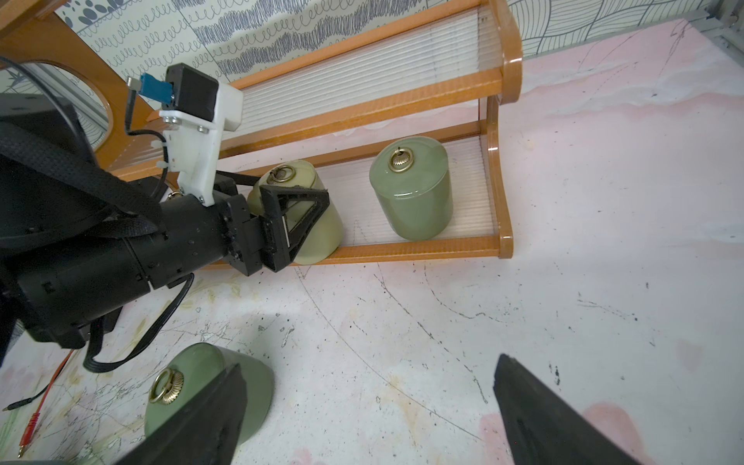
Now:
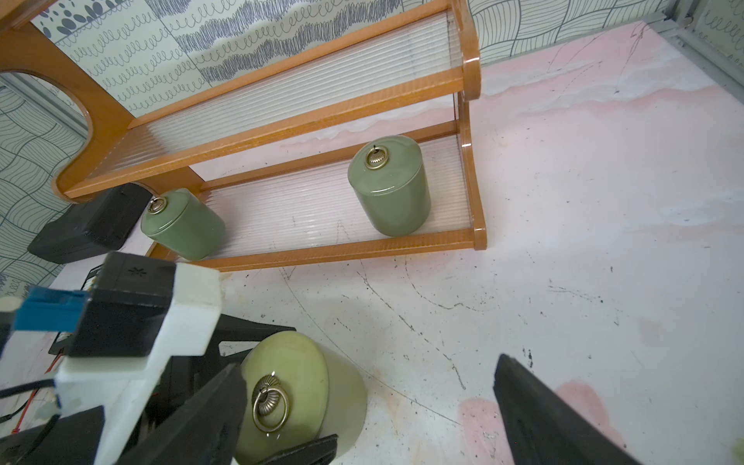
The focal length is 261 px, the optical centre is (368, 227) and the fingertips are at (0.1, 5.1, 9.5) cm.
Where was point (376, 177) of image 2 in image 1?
[400, 180]
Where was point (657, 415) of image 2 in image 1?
[697, 445]
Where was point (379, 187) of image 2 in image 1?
[403, 191]
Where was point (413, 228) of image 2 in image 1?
[434, 233]
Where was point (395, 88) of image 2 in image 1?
[426, 88]
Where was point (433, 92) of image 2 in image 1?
[468, 94]
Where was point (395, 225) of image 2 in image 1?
[416, 229]
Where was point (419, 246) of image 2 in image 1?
[440, 252]
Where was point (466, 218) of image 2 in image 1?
[490, 224]
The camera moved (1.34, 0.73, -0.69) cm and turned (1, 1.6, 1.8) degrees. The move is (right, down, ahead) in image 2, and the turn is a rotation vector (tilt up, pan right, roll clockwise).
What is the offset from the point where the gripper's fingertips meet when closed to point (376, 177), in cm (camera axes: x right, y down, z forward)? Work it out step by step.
In image 1: (400, 180)
Lens distortion: small
With the camera's turn undone = (400, 180) rotated by (-1, -1.6, -1.8) degrees = (391, 184)
Parallax in x = 391 - 376 = 15 px
Pixels from centre = 391 - 368 = 23 px
Depth = (focal length * move right - pixels from centre * move ahead) / parallax = (261 * 1.34 - 23 * (-0.69)) / 15 = (349.74 - (-15.87)) / 15 = 365.61 / 15 = 24.4 cm
Right of the camera: about 0.8 cm
Down from the camera: about -4.4 cm
Offset = (right, down, depth) - fingertips = (0.8, -4.4, 24.4) - (0.1, 5.1, 9.5) = (0.7, -9.5, 14.9) cm
Between the fingers? no
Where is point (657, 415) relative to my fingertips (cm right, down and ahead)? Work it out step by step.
In image 1: (697, 445)
Lens distortion: small
With the camera's turn undone = (697, 445) rotated by (-1, -1.6, -1.8) degrees = (690, 435)
Parallax in x = 690 - 657 = 33 px
Pixels from centre = 690 - 368 = 322 px
Depth = (focal length * move right - pixels from centre * move ahead) / parallax = (261 * 1.34 - 322 * (-0.69)) / 33 = (349.74 - (-222.18)) / 33 = 571.92 / 33 = 17.3 cm
Right of the camera: about 19.2 cm
Down from the camera: about 11.7 cm
Offset = (right, down, depth) - fingertips = (19.2, 11.7, 17.3) - (0.1, 5.1, 9.5) = (19.1, 6.6, 7.8) cm
Between the fingers? no
